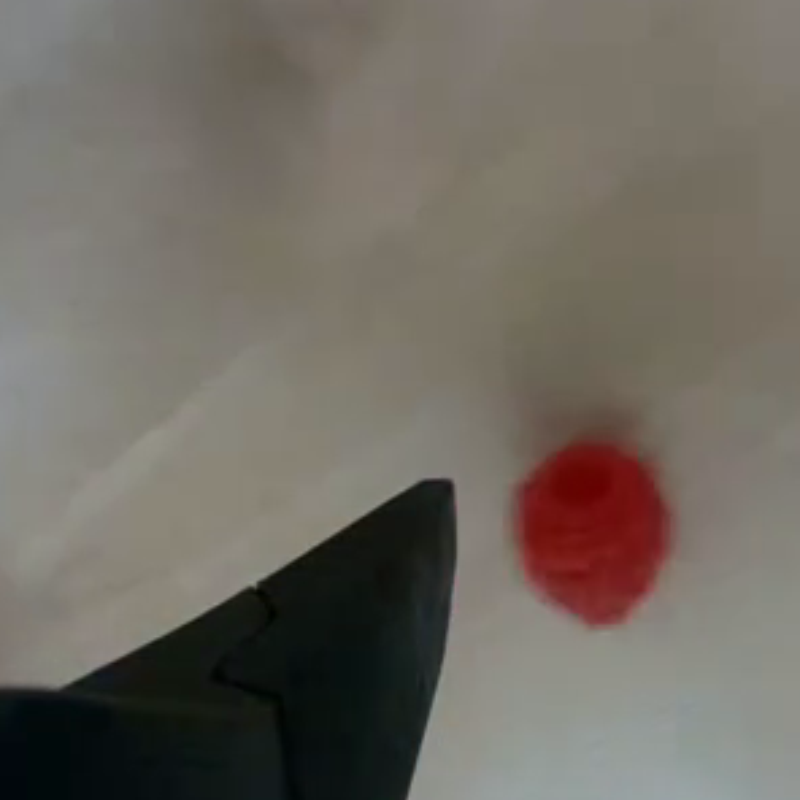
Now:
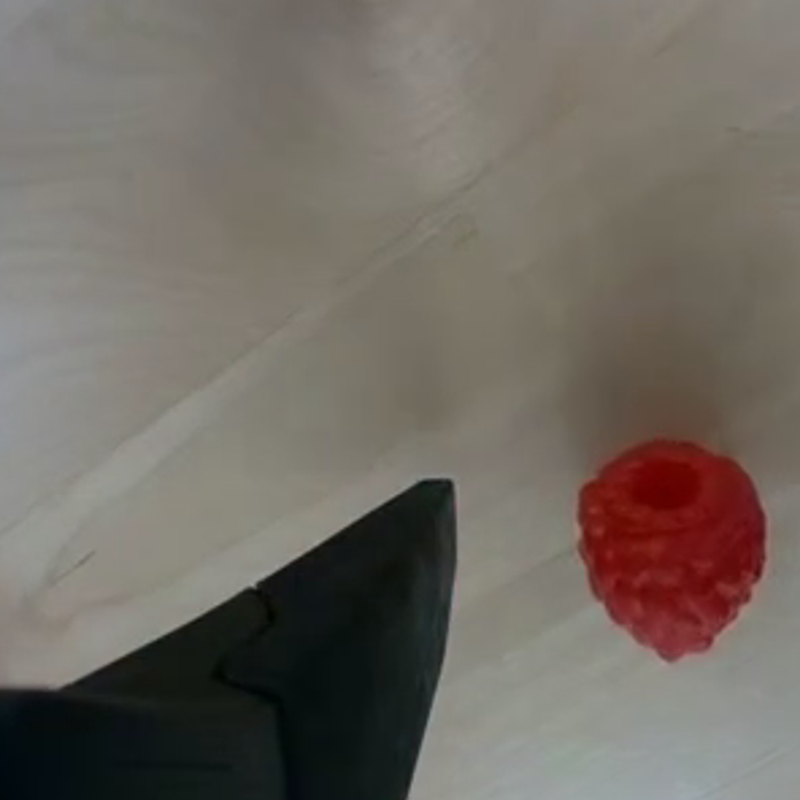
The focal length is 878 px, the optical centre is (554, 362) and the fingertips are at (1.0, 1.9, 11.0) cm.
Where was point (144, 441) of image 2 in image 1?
[137, 449]
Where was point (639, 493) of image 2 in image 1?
[558, 492]
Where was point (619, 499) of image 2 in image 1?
[543, 497]
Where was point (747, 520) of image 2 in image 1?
[655, 512]
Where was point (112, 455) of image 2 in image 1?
[110, 462]
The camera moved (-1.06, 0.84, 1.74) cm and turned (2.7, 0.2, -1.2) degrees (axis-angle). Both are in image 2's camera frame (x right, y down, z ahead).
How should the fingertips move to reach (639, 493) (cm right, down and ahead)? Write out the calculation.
Same point in image 1: (558, 492)
Lens distortion: small
With the camera's turn undone = (558, 492) rotated by (-2.7, -0.2, 1.2) degrees = (552, 535)
Shift in x = 552 - 639 = -87 px
Pixels from centre = 552 - 554 = -2 px
Depth = (focal length * move right - pixels from centre * move ahead) / shift = (878 * (-1.06) - (-2) * 1.74) / (-87) = (-930.68 - (-3.48)) / (-87) = -927.2 / (-87) = 10.7 cm
Right of the camera = (x - centre x) * depth / focal length = (639 - 554) * 10.7 / 878 = 1.0 cm
Down from the camera = (y - centre y) * depth / focal length = (493 - 362) * 10.7 / 878 = 1.6 cm
From the fingertips = (right, down, depth) - fingertips = (1.0, 1.6, 10.7) - (1.0, 1.9, 11.0) = (0.0, -0.3, -0.3) cm
Would the fingertips close on that exact spot? yes
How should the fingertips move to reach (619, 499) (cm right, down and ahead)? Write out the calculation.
Same point in image 1: (543, 497)
Lens distortion: small
With the camera's turn undone = (543, 497) rotated by (-2.7, -0.2, 1.2) degrees = (537, 539)
Shift in x = 537 - 619 = -82 px
Pixels from centre = 537 - 554 = -17 px
Depth = (focal length * move right - pixels from centre * move ahead) / shift = (878 * (-1.06) - (-17) * 1.74) / (-82) = (-930.68 - (-29.58)) / (-82) = -901.1 / (-82) = 11.0 cm
Right of the camera = (x - centre x) * depth / focal length = (619 - 554) * 11.0 / 878 = 0.8 cm
Down from the camera = (y - centre y) * depth / focal length = (499 - 362) * 11.0 / 878 = 1.7 cm
From the fingertips = (right, down, depth) - fingertips = (0.8, 1.7, 11.0) - (1.0, 1.9, 11.0) = (-0.2, -0.2, 0.0) cm
Would the fingertips close on that exact spot? yes
